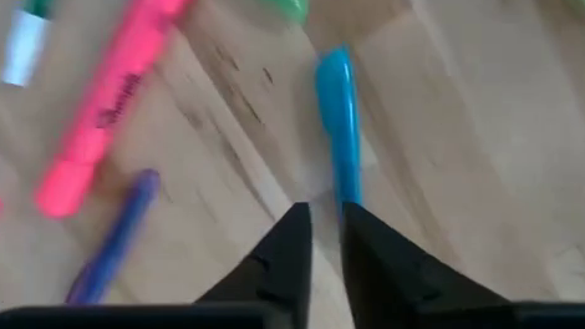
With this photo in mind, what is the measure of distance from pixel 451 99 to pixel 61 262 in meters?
0.194

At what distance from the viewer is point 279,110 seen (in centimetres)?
17.5

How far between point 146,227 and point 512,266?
0.580 feet

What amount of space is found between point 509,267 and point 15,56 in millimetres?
240

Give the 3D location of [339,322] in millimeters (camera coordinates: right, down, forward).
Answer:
(23, 78, 203)

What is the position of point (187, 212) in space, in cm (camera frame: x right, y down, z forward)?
(-4.8, 2.2, 18.5)

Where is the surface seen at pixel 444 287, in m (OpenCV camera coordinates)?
(0.023, 0.019, 0.063)

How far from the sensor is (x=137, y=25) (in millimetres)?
150

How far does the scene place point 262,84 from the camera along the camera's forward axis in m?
0.172

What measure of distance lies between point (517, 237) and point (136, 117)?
0.609 feet

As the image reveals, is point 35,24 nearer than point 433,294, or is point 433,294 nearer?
point 433,294

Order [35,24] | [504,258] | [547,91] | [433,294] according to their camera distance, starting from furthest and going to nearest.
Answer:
1. [504,258]
2. [547,91]
3. [35,24]
4. [433,294]

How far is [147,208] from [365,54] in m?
0.119

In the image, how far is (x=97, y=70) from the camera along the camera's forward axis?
6.59 inches

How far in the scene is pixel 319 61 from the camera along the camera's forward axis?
0.557 ft

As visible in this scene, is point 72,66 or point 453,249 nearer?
point 72,66

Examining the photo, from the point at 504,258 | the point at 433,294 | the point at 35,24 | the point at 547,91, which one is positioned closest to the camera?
the point at 433,294

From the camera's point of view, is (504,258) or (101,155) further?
(504,258)

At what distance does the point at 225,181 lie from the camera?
0.182 meters

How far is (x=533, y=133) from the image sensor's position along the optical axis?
7.15 inches

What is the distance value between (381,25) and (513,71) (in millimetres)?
62

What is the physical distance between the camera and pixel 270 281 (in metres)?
0.064

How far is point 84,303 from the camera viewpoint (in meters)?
0.193
